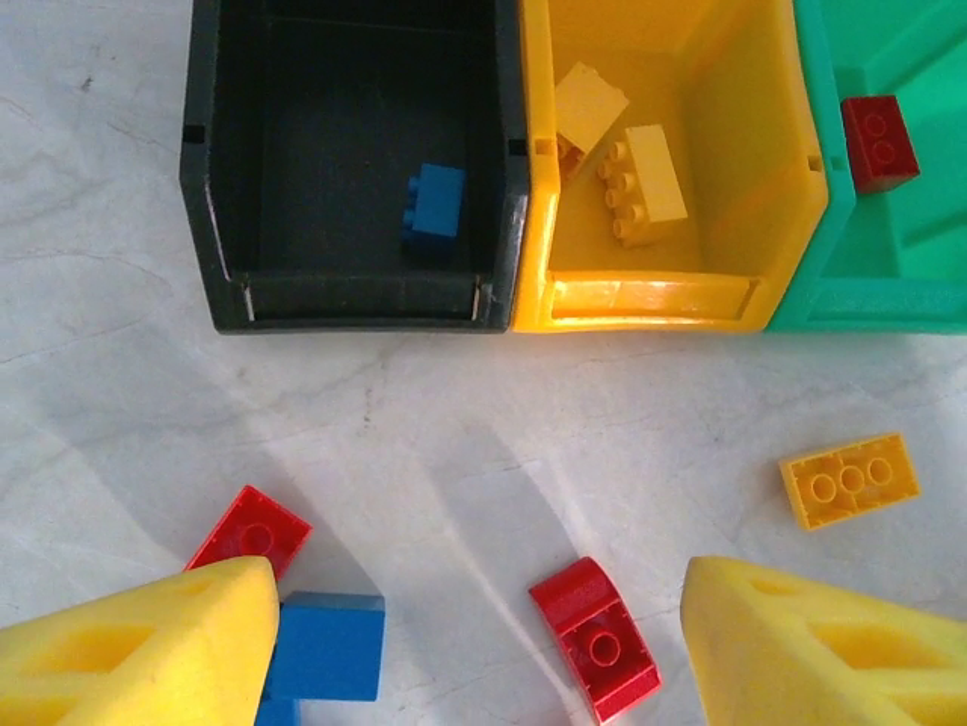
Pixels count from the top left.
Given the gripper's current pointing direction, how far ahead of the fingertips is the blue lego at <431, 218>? 18.8 cm
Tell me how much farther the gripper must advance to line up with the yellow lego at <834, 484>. 15.4 cm
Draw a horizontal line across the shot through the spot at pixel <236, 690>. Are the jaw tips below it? No
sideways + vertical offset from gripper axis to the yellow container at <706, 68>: Right 11.8 cm, then up 7.6 cm
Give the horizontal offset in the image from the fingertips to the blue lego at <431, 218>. Left 1.9 cm
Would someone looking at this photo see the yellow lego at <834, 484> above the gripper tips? Yes
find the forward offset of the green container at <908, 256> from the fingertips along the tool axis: 24.7 cm
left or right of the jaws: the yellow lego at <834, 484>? Right
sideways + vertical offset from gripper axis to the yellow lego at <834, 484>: Right 16.7 cm, then down 9.8 cm
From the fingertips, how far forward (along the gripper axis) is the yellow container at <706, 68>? 26.7 cm
